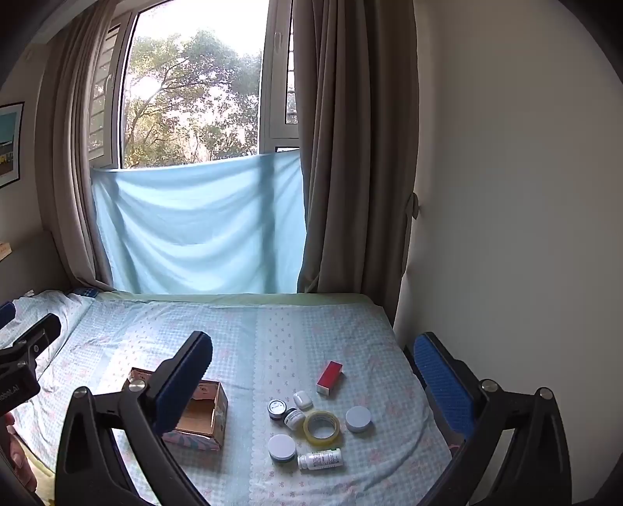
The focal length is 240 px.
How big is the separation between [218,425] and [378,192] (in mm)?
1008

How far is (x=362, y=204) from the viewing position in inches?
37.83

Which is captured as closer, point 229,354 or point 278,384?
point 278,384

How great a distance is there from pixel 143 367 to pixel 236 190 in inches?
35.17

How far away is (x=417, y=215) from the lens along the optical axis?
37.40 inches

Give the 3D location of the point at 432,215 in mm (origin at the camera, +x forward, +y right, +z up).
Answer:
(843, 477, 201)

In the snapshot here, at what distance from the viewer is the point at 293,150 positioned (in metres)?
1.037

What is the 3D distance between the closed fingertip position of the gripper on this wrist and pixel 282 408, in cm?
57.5

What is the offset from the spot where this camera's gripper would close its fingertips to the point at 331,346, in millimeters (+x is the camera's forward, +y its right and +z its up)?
(701, 68, -255)

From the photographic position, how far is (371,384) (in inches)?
26.47

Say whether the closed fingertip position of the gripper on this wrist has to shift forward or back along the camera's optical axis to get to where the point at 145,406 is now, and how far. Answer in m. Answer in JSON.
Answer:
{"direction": "back", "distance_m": 0.073}

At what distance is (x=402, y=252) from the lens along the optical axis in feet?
3.341

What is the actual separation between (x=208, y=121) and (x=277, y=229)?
2.262ft

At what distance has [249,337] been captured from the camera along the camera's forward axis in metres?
0.855

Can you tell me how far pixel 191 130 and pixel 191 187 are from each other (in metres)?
0.307

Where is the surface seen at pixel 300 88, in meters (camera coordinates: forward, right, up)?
(0.772, -0.045, 0.719)

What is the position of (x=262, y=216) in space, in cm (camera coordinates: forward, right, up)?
(116.3, -24.7, 24.9)

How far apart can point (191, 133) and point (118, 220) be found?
675 mm

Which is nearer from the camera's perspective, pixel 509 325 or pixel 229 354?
pixel 509 325

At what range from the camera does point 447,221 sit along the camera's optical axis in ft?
2.471

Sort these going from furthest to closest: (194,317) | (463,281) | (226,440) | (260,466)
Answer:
(194,317) > (463,281) > (226,440) > (260,466)

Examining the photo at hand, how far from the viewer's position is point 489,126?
1.521ft

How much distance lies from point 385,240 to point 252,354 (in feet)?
2.461

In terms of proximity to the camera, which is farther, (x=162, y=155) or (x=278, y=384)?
(x=162, y=155)

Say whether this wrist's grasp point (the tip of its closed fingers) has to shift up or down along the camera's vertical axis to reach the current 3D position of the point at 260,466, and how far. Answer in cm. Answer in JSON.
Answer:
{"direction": "down", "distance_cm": 46.9}

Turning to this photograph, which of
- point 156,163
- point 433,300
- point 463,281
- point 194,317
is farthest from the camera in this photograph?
point 156,163

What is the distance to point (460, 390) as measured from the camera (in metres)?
0.067
